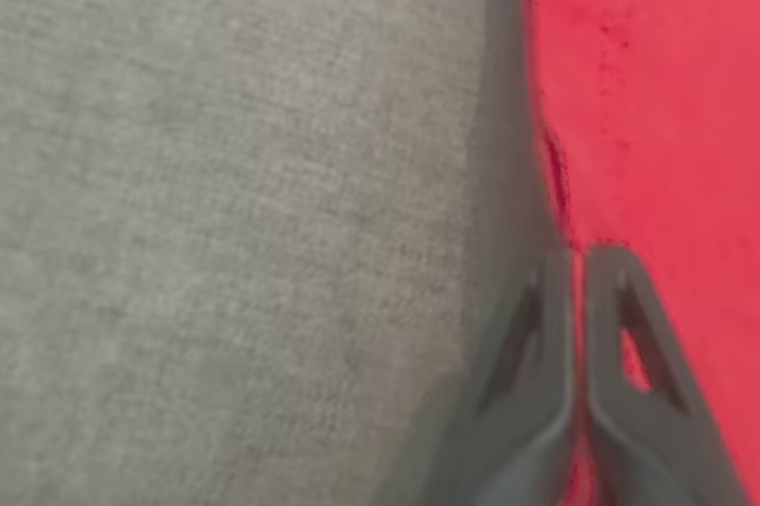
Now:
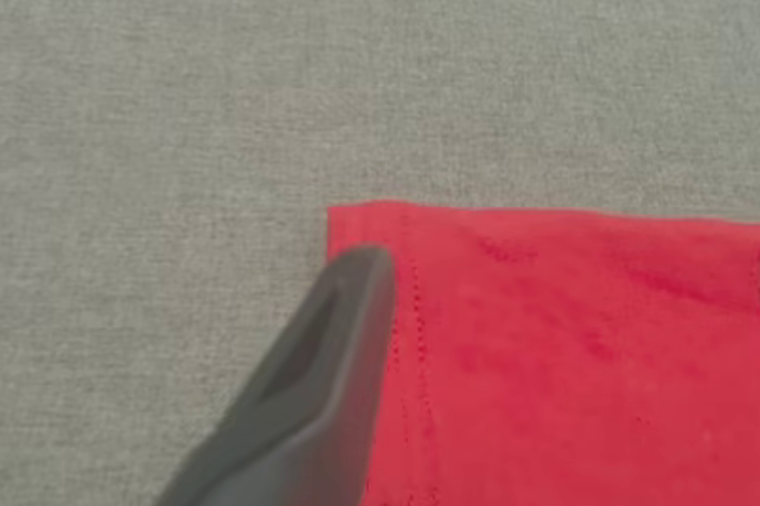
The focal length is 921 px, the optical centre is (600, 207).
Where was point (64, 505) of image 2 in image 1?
out of view
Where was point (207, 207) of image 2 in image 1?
out of view
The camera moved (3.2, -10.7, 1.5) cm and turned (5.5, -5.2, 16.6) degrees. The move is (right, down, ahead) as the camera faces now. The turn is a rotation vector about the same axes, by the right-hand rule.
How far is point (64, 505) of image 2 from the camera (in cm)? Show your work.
In image 1: out of view, so can't triangulate
Depth by eye ~ 16.1 cm
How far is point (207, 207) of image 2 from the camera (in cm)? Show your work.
In image 1: out of view, so can't triangulate
Depth by eye ~ 20.4 cm
